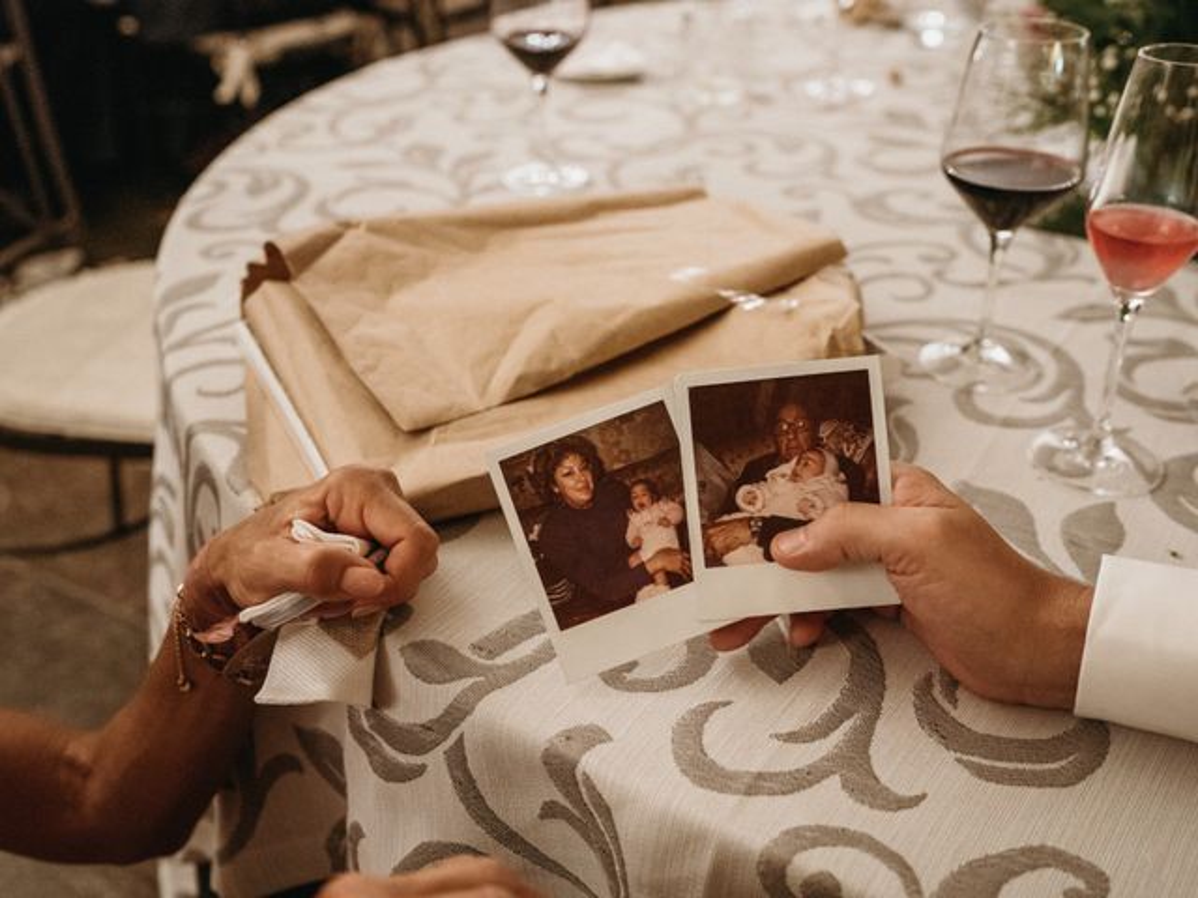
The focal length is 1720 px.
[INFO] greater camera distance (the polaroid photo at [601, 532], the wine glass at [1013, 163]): the wine glass
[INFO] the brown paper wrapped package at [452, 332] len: 0.315 m
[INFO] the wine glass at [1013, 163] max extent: 0.203 m
